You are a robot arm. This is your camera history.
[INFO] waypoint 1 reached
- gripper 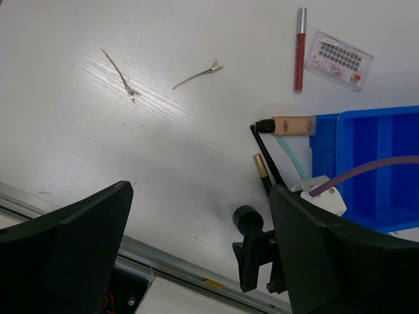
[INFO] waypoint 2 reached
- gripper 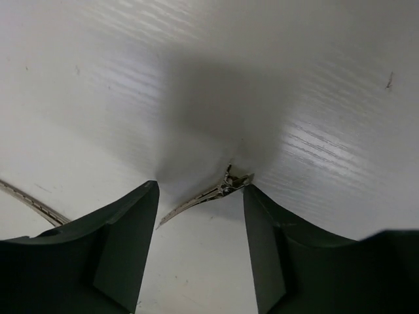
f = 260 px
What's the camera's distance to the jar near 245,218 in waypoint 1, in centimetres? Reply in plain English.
Its depth is about 41.5 centimeters.
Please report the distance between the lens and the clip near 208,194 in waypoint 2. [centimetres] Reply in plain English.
It's 15.6 centimeters away.
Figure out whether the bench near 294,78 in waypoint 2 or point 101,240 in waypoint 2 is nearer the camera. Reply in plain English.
Point 101,240 in waypoint 2 is closer.
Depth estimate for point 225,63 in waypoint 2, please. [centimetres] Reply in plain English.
About 10.5 centimeters from the camera.
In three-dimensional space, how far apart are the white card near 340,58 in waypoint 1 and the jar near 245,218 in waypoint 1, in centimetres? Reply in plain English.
My estimate is 31.8 centimeters.
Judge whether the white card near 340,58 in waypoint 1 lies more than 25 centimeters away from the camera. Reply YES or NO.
YES
